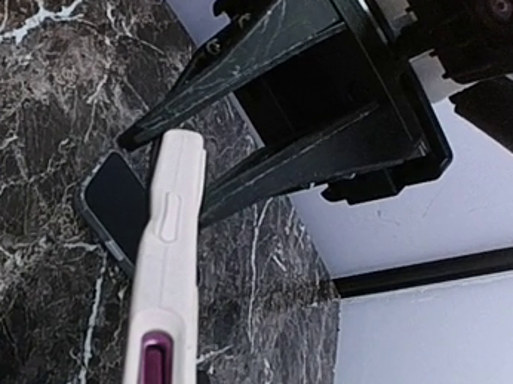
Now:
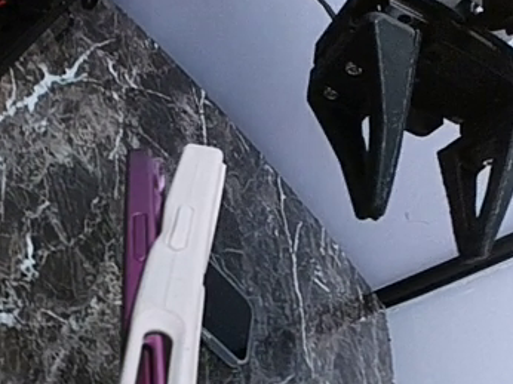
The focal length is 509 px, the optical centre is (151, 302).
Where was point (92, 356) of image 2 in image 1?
[31, 294]
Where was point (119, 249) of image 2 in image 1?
[78, 193]
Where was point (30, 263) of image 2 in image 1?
out of view
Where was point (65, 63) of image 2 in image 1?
[64, 0]
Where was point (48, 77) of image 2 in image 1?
[42, 12]
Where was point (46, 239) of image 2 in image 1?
[7, 172]
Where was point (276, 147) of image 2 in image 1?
hidden
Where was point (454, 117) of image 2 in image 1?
moved
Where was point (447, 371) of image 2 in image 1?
[388, 372]
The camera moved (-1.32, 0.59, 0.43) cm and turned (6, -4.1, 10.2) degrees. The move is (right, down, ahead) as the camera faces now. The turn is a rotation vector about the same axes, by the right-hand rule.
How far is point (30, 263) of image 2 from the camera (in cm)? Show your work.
Same point in image 1: out of view, so can't triangulate
Depth by eye ≈ 30.5 cm
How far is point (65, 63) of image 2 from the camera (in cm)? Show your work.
Same point in image 1: (64, 0)
Lens distortion: too large to triangulate
Depth by eye ≈ 40.5 cm
